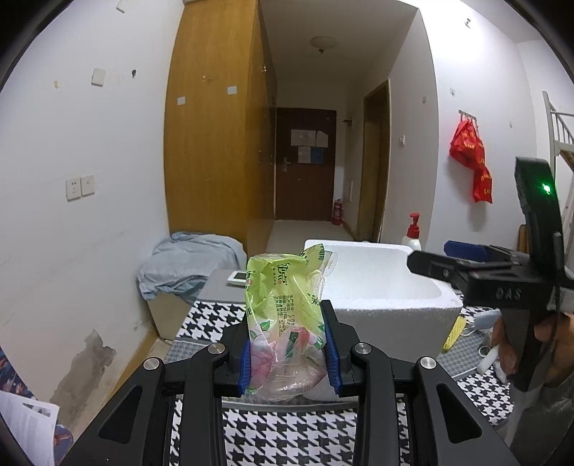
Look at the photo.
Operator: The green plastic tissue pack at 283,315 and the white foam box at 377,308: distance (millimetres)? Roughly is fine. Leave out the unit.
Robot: 113
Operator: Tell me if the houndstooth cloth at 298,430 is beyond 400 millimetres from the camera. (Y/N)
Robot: N
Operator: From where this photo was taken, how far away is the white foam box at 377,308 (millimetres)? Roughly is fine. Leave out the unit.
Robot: 176
